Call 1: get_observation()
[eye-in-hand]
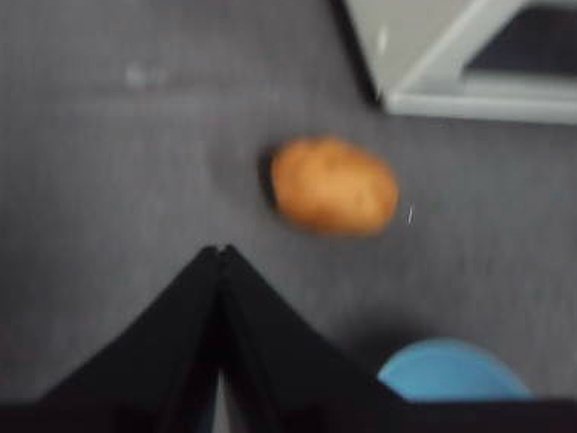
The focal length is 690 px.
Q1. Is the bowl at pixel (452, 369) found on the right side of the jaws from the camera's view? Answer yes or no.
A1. Yes

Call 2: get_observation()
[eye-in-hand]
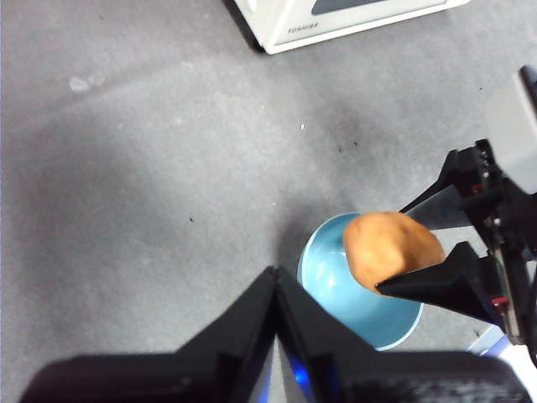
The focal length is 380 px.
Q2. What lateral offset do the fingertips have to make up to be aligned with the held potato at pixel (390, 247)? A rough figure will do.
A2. 0.08 m right

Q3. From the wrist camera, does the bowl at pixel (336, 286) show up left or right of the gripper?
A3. Right

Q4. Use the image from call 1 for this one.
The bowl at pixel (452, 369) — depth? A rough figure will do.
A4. 0.41 m

